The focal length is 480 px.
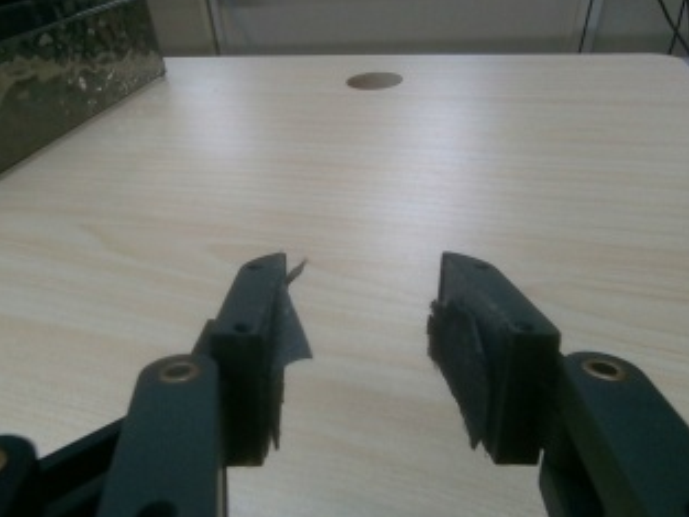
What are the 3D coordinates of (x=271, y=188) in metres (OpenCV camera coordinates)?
(-0.045, -0.043, 0.291)

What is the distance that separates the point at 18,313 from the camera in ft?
0.679

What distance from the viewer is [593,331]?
0.187m

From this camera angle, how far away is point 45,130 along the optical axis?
0.369 metres

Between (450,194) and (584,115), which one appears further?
(584,115)

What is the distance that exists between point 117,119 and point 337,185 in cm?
23.9

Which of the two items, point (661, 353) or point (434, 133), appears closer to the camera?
point (661, 353)

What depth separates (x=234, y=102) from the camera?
0.423 metres

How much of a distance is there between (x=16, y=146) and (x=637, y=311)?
409mm

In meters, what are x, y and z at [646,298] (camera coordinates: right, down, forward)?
(0.122, 0.016, 0.200)

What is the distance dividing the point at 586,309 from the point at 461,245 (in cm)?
6.3

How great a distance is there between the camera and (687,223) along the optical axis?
240 mm

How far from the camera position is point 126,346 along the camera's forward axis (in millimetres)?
189

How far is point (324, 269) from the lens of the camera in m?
0.223

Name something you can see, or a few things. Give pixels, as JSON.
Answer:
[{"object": "cable port", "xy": [375, 82]}]

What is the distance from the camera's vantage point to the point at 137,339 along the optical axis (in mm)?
192

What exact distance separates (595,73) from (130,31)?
0.435m

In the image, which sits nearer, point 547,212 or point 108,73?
point 547,212
